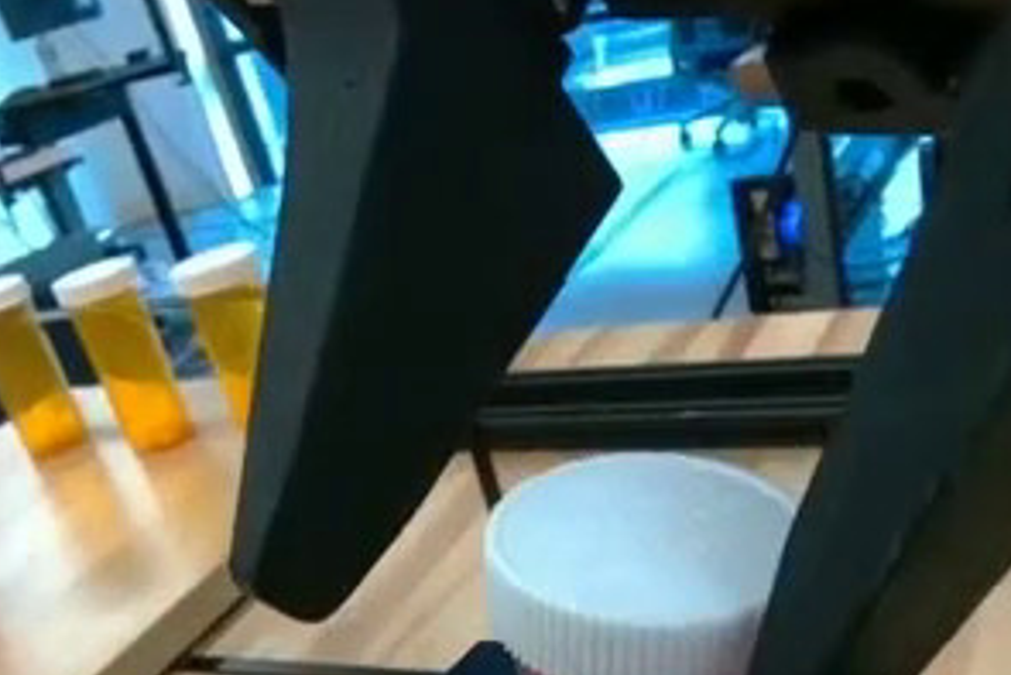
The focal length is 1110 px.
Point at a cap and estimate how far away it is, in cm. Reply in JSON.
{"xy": [632, 543], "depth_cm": 8.4}
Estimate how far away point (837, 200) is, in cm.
180.5
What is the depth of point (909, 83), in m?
0.119
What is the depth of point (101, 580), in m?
0.297
